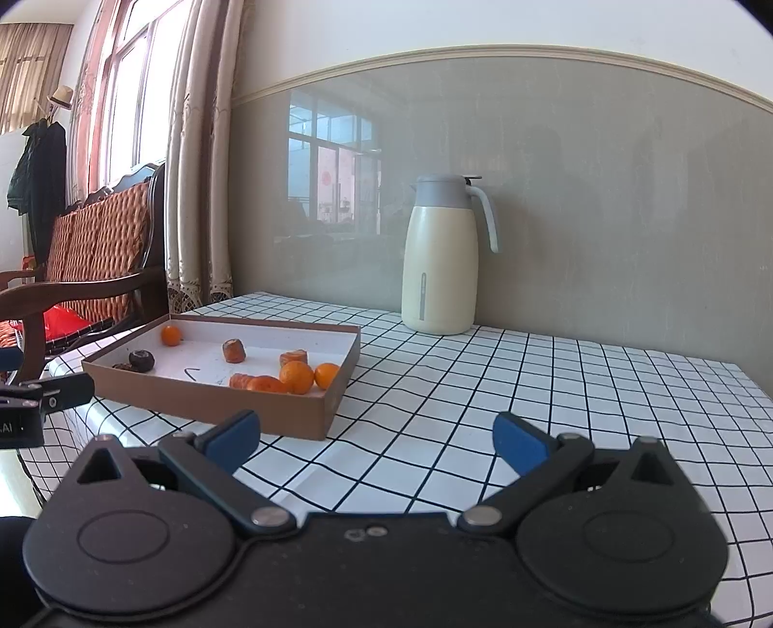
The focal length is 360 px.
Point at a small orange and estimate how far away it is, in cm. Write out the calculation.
Location: (296, 374)
Endpoints: (286, 363), (308, 390)
Span in pixels = sqrt((308 - 286)**2 + (390 - 363)**2) = 35 px
True span ~ 3.9 cm
Distance from the camera = focal length * true span / span in pixels = 360 * 3.9 / 35 = 40.1 cm
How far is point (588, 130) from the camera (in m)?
0.497
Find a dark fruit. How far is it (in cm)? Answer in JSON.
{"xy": [143, 361], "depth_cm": 41.5}
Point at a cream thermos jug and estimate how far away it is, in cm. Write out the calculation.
Location: (441, 243)
Endpoints: (443, 334), (459, 175)
Span in pixels = sqrt((459 - 443)**2 + (334 - 175)**2) = 160 px
True span ~ 26.8 cm
Distance from the camera = focal length * true span / span in pixels = 360 * 26.8 / 160 = 60.3 cm
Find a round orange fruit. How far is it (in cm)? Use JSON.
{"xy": [170, 334], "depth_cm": 50.8}
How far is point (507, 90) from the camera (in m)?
0.541
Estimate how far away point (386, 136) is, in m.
0.673
